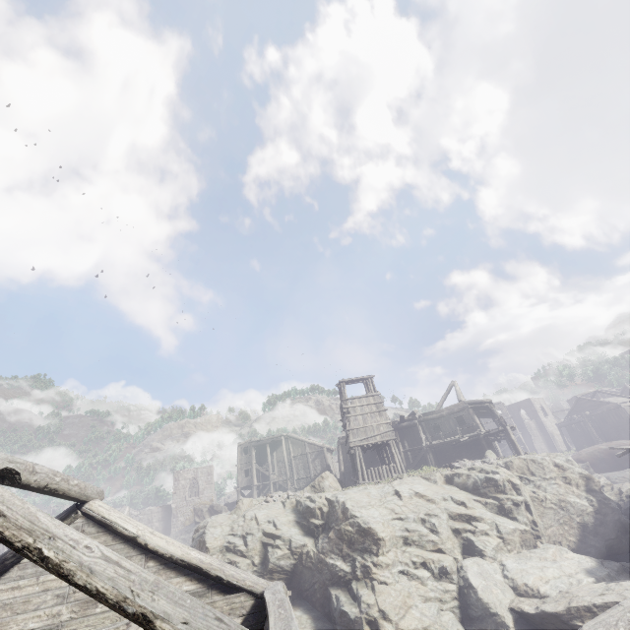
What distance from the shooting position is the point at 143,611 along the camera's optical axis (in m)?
3.58

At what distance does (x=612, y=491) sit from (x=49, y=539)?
1252 inches

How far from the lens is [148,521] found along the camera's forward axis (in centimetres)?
4794

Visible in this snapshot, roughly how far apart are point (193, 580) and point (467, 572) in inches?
470

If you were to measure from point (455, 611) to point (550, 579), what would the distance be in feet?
13.2

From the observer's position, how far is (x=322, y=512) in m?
16.2

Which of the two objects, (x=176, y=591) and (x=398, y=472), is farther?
(x=398, y=472)

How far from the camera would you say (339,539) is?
1455cm

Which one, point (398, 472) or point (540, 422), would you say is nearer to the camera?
point (398, 472)

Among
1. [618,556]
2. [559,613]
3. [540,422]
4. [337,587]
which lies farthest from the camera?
[540,422]

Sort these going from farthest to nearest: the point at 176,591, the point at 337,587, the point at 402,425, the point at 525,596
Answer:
the point at 402,425
the point at 337,587
the point at 525,596
the point at 176,591

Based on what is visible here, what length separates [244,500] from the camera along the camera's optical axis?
18.6 metres

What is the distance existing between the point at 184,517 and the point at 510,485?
48084mm

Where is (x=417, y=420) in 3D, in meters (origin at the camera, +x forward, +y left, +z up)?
(32.34, -10.56, -10.87)

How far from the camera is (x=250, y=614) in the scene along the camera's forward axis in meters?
7.11

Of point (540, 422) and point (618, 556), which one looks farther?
point (540, 422)

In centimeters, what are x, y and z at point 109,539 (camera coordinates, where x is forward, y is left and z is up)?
(756, 492, -540)

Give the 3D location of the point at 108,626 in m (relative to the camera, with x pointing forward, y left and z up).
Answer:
(6.66, 4.36, -6.59)

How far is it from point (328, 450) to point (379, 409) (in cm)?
2174

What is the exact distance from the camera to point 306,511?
16641mm

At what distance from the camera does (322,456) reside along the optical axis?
140ft

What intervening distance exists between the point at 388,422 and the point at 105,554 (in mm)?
24107

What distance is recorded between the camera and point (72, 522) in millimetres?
7641
